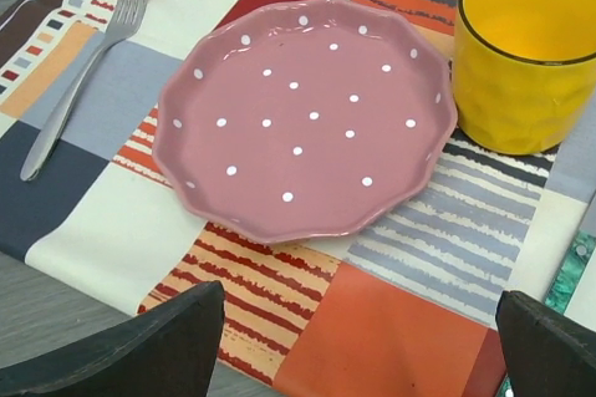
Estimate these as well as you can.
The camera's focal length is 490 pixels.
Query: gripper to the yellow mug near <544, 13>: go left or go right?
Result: Right
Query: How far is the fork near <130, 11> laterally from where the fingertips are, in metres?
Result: 0.19 metres to the left
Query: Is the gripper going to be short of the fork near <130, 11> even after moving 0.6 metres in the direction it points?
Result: No
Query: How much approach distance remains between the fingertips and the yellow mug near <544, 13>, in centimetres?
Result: 22 centimetres
